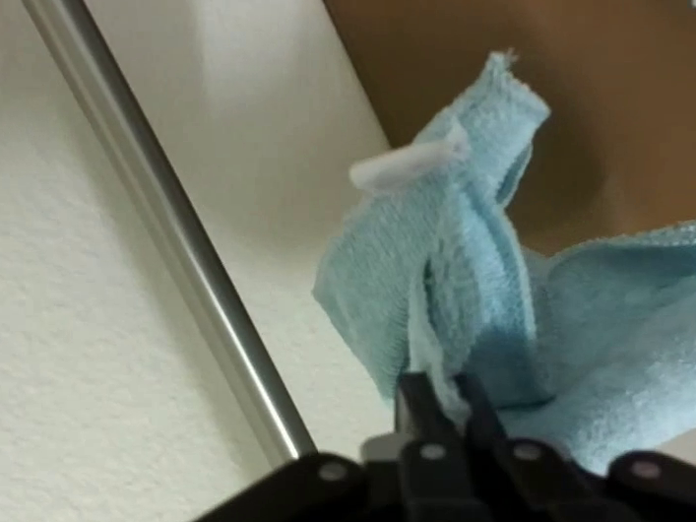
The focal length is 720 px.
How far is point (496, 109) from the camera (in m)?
0.17
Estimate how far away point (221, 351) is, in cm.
26.5
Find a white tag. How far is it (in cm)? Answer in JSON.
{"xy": [403, 165], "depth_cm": 16.0}
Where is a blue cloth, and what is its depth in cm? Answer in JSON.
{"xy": [664, 334], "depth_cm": 17.2}
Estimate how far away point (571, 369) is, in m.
0.18
